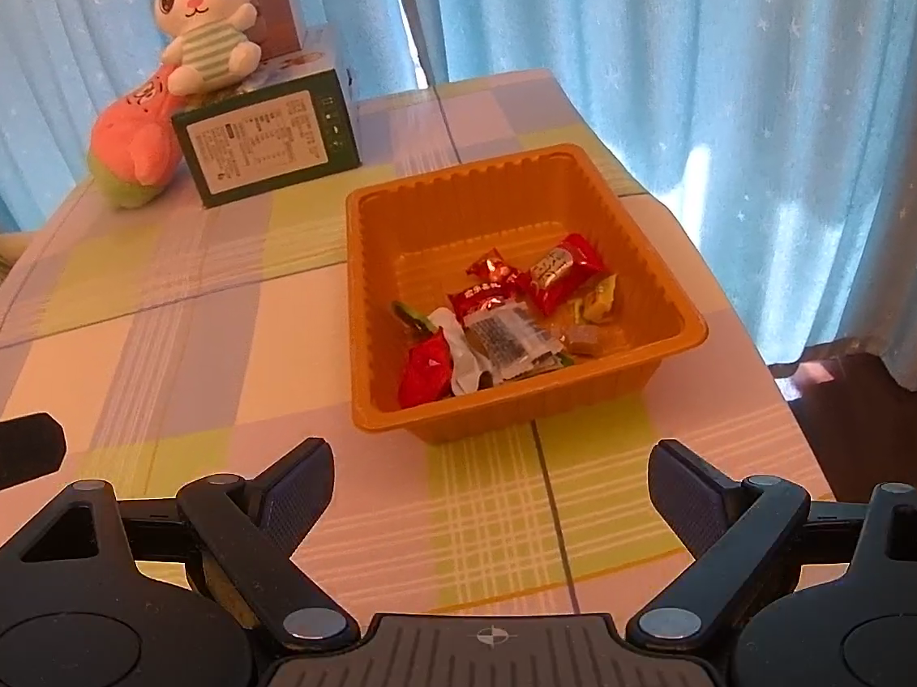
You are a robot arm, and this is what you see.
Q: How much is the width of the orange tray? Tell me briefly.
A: About 21.3 centimeters across.
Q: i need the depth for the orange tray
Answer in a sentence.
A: It's roughly 54.2 centimeters from the lens.
